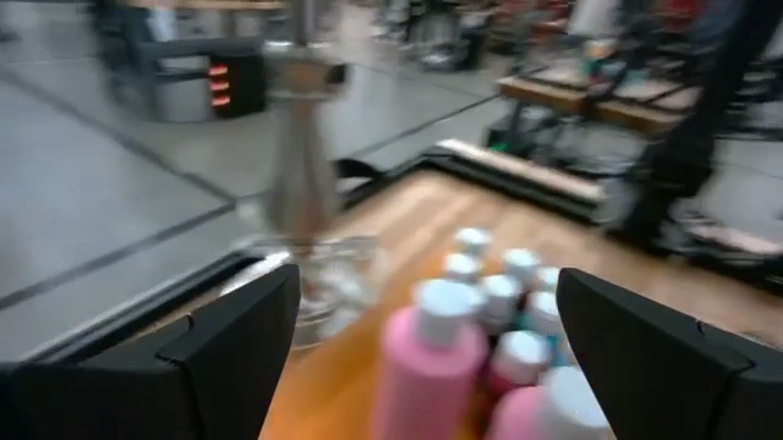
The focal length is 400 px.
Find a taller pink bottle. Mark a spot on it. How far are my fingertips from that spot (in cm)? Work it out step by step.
Where the fingertips would meet: at (430, 293), depth: about 11.0 cm
Taller pink bottle: at (433, 346), depth: about 19.0 cm
Ahead = object depth - fingertip depth = 19.0 - 11.0 = 8.0 cm
Right of the fingertips: about 0.9 cm
Down from the fingertips: about 4.0 cm
Straight-line distance = sqrt(ahead^2 + right^2 + down^2) = sqrt(8.0^2 + 0.9^2 + 4.0^2) = 9.0 cm
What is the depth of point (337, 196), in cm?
31.6
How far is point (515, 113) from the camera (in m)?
1.650
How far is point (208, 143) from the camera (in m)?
2.890
